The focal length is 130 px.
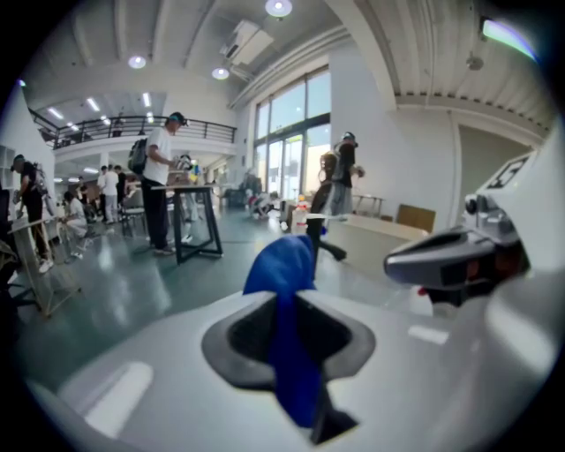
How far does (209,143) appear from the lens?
4.396m

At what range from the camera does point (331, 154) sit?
160.2 centimetres

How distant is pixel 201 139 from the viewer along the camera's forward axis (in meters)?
4.149

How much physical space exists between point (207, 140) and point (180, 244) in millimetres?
5210

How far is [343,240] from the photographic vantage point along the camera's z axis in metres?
0.433

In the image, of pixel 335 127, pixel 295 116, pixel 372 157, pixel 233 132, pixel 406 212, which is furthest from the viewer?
pixel 233 132

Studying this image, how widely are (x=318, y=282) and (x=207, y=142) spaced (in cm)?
614.4

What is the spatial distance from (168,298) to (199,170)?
132.7cm

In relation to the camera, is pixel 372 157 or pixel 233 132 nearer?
pixel 372 157

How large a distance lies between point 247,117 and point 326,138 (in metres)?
3.662

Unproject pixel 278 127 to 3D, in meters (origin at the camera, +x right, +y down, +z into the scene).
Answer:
(-0.154, -3.139, 3.631)

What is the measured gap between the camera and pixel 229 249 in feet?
5.082

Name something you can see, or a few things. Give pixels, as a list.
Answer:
- blue towel (285, 312)

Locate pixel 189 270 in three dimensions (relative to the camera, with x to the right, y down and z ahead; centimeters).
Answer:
(-87.2, 41.0, 104.9)

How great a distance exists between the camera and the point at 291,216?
2518 millimetres

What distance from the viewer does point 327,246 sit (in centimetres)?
28.6

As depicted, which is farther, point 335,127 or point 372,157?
point 335,127

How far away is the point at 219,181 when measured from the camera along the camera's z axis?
19.383ft
